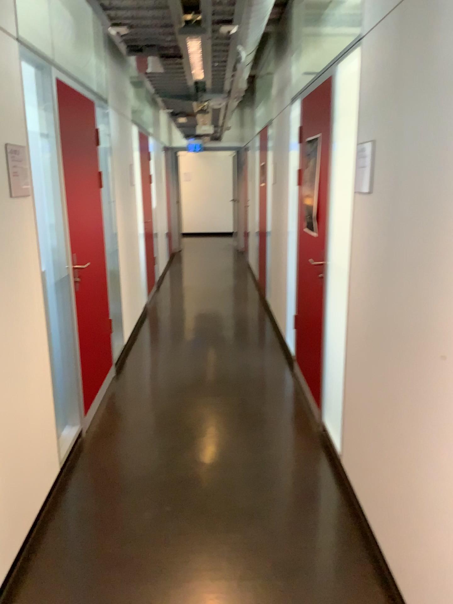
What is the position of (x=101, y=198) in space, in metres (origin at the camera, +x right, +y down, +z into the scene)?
(-0.96, -0.75, 3.88)

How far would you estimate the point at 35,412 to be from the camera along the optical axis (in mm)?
2270

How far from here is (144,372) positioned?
4168mm

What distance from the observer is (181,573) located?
2049 millimetres

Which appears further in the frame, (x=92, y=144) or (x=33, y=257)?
(x=92, y=144)

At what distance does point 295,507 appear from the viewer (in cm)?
244

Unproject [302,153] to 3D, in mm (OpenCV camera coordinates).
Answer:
(508, -944, 3324)

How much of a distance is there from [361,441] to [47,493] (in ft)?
5.04

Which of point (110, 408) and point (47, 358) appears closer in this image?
point (47, 358)

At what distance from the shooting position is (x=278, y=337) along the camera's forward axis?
194 inches

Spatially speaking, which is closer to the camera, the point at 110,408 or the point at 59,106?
the point at 59,106

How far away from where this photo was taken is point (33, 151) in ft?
7.69

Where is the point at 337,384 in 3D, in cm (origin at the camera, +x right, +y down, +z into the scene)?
(57, 45, 253)

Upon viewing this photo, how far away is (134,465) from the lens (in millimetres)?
2812

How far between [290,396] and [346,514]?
137 centimetres

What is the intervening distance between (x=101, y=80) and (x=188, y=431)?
297 cm

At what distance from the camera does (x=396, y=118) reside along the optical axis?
1748 millimetres

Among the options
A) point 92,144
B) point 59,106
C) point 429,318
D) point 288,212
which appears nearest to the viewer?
point 429,318

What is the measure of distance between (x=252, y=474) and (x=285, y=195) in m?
2.51

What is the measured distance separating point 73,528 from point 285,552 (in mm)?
972

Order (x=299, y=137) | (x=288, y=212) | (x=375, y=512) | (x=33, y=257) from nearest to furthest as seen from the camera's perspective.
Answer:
1. (x=375, y=512)
2. (x=33, y=257)
3. (x=299, y=137)
4. (x=288, y=212)

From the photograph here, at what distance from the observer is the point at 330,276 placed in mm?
2707

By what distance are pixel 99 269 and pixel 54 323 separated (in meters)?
0.97
